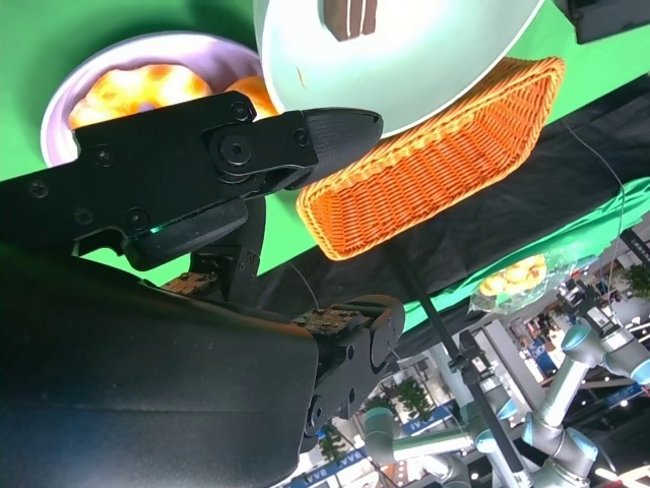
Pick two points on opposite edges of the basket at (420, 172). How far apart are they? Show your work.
Real size: about 31.1 cm
Edges: (316, 239), (561, 80)
Size in the image = sqrt((561 - 316)^2 + (239 - 80)^2) = 292 px
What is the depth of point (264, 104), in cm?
28.7
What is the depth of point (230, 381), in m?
0.06
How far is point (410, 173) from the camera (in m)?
0.53
